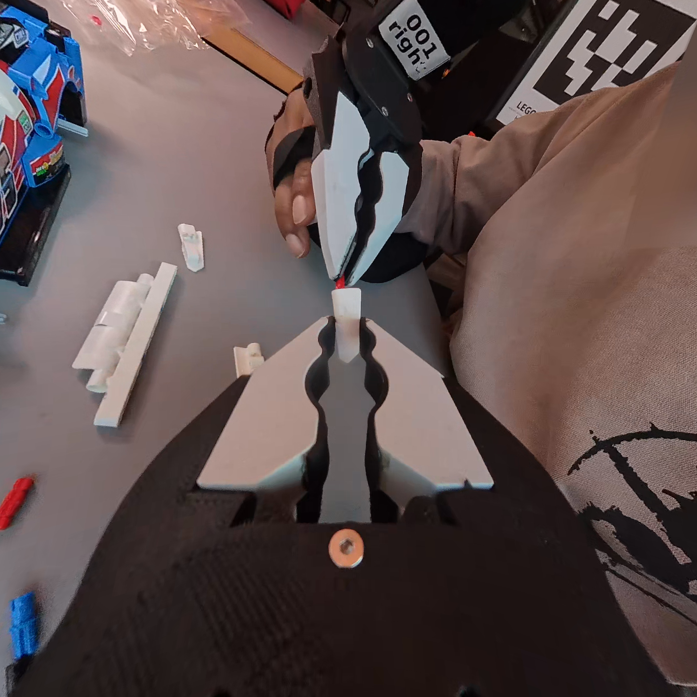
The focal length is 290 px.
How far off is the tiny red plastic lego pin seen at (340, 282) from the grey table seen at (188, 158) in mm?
roughly 216 mm
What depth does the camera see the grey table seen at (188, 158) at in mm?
roughly 259 mm
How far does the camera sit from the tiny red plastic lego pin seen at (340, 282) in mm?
roughly 157 mm
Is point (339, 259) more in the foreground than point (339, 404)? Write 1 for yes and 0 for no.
1
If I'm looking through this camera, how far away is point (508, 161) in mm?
roughly 329 mm
